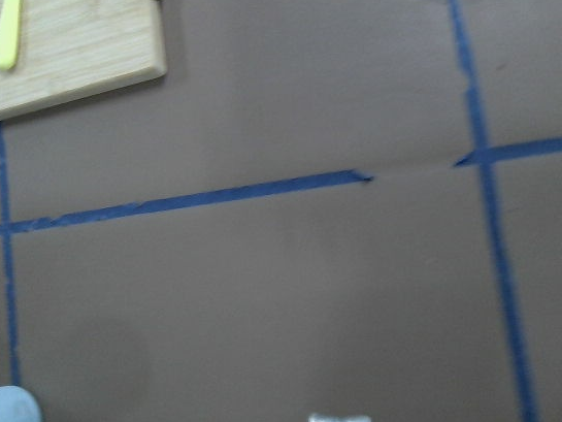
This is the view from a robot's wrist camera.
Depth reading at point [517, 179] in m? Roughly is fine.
0.30 m.

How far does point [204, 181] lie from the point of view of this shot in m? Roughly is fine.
0.36 m.

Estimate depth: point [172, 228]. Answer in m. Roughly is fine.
0.37 m.

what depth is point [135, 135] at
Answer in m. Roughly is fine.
0.38 m.

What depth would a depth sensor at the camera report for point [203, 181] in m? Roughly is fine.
0.36 m.

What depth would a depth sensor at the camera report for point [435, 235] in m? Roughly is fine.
0.31 m.

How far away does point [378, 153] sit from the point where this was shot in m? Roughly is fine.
0.32 m.

